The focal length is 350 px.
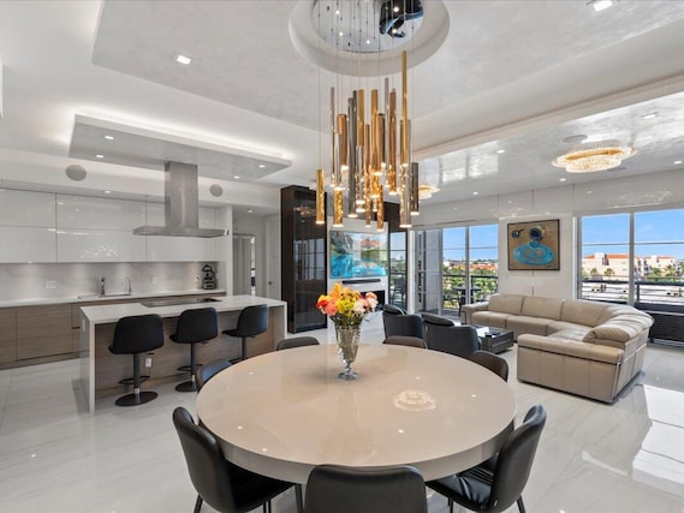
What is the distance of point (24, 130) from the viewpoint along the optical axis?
4284mm

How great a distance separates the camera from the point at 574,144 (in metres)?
4.21

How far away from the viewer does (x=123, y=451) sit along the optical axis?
2922 millimetres

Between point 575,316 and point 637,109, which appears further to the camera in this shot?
point 575,316

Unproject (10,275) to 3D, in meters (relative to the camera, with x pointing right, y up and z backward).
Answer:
(-5.11, -0.30, -5.63)

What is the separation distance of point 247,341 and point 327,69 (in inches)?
146

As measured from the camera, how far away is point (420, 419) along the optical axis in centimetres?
160

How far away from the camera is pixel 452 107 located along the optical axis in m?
3.61

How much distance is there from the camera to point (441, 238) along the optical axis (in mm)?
9466

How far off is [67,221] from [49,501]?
188 inches

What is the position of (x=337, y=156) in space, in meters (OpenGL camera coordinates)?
(-0.04, 0.85, -2.99)

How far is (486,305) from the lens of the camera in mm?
7481

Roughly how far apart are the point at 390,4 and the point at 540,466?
11.2 ft

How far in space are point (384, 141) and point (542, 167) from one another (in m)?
4.08

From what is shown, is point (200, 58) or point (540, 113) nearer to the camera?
point (200, 58)

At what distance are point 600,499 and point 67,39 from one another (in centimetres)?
472

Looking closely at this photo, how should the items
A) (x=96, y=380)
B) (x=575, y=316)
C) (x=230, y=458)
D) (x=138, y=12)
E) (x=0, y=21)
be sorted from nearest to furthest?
1. (x=230, y=458)
2. (x=138, y=12)
3. (x=0, y=21)
4. (x=96, y=380)
5. (x=575, y=316)

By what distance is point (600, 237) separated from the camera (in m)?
6.78

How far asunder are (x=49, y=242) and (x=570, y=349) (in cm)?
744

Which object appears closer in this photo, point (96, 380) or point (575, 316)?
point (96, 380)

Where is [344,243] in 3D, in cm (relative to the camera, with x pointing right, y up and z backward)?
(7, 31, -836)

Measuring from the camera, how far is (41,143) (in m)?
4.74

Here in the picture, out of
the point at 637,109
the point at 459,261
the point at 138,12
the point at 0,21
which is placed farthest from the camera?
the point at 459,261
